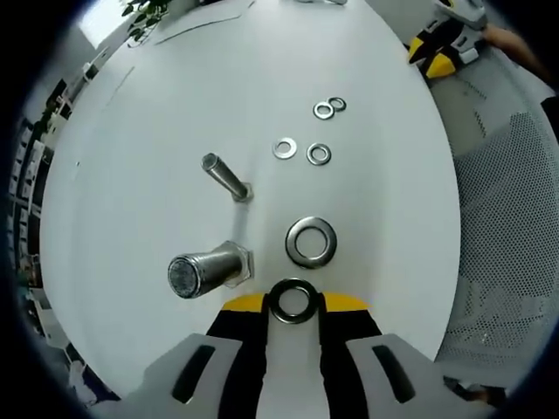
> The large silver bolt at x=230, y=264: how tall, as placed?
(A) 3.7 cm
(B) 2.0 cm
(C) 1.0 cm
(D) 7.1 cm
D
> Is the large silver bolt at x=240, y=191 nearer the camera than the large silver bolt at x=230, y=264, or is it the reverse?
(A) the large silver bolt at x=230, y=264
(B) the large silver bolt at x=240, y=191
A
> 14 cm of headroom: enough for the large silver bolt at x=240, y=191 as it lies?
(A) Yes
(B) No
A
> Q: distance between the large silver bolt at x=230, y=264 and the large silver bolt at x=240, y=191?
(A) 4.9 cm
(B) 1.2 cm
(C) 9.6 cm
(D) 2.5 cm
A
